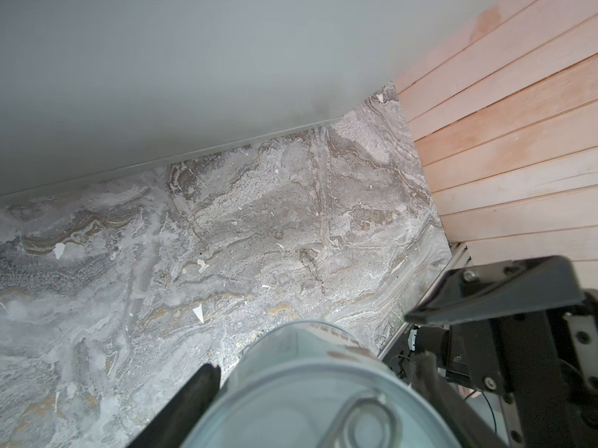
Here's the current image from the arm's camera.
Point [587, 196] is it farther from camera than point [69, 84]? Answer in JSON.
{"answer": true}
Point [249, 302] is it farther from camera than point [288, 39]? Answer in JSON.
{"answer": true}
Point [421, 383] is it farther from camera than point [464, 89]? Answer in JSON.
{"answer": false}
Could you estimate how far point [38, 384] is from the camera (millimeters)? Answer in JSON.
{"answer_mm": 211}
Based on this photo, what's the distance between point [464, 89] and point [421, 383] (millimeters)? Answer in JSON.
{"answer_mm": 640}
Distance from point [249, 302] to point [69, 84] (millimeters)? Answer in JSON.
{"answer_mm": 245}
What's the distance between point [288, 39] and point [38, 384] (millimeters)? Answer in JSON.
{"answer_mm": 311}
